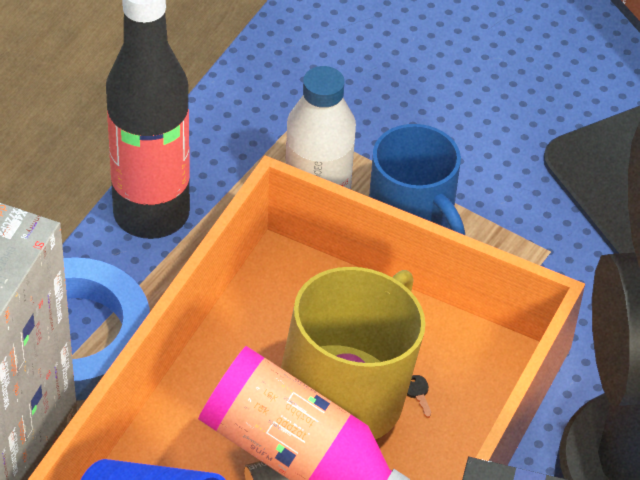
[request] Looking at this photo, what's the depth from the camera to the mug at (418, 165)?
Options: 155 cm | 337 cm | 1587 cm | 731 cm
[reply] 155 cm
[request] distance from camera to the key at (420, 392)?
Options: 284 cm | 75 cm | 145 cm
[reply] 145 cm
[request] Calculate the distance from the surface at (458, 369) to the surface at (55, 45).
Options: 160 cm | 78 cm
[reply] 160 cm
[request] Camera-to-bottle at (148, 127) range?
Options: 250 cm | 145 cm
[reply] 145 cm
